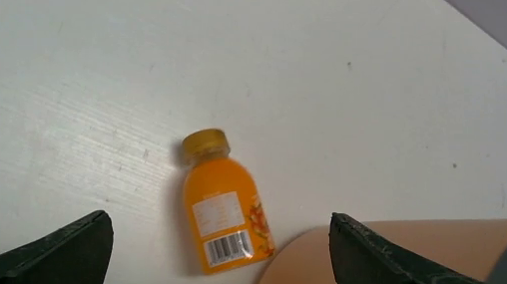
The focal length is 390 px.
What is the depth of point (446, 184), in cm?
50.3
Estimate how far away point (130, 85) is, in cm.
34.1
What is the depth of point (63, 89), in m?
0.318
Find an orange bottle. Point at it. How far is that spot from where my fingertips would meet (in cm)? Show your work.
Where the fingertips would meet: pixel (218, 221), depth ~ 14.9 cm
Orange bottle: pixel (228, 223), depth ~ 29.8 cm
Ahead = object depth - fingertip depth = 29.8 - 14.9 = 14.9 cm
Right of the fingertips ~ 0.2 cm
Down from the fingertips ~ 1.9 cm
Distance = sqrt(ahead**2 + right**2 + down**2) = sqrt(14.9**2 + 0.2**2 + 1.9**2) = 15.0 cm
